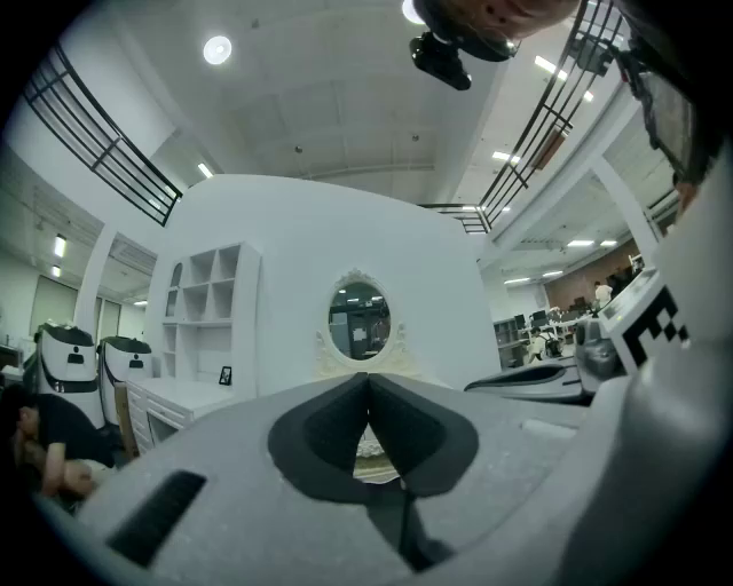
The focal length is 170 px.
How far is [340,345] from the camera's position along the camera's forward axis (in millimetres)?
1193

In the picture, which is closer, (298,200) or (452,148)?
(298,200)

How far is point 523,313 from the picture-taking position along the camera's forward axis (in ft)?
14.03

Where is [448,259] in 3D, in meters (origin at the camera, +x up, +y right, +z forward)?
(0.263, 0.688, 1.360)

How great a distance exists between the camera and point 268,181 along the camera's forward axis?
5.746ft

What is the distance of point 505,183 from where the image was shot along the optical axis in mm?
2783

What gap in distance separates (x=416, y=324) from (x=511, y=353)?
14.610ft

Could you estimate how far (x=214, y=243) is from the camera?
1.51 meters

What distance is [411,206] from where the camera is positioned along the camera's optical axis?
1.54 meters

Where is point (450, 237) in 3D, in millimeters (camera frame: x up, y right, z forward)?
(477, 757, 1429)

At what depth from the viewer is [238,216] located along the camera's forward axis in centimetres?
159.4

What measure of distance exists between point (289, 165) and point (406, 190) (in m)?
3.63

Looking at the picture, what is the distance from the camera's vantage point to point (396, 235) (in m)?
1.43

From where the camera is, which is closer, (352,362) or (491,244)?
(352,362)

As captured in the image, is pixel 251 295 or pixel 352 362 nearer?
pixel 352 362

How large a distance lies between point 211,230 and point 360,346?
2119 millimetres

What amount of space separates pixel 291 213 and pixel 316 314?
3.473ft
